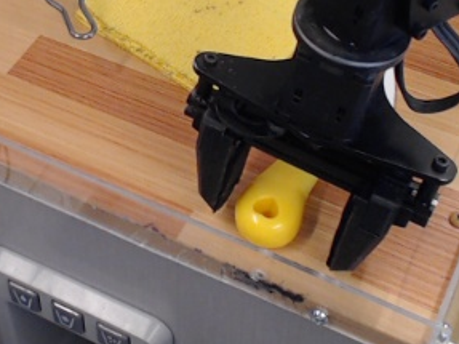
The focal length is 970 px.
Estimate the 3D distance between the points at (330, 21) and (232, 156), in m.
0.082
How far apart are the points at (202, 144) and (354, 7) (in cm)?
9.9
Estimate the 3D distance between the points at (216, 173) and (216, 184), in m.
0.007
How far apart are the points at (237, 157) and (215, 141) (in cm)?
2.0
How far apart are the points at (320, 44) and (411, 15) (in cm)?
3.3
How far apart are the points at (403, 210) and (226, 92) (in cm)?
7.9
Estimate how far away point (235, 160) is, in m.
0.390
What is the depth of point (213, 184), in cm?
39.2
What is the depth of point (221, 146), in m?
0.374
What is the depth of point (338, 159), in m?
0.366
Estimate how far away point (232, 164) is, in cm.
38.6
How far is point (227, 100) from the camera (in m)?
0.372
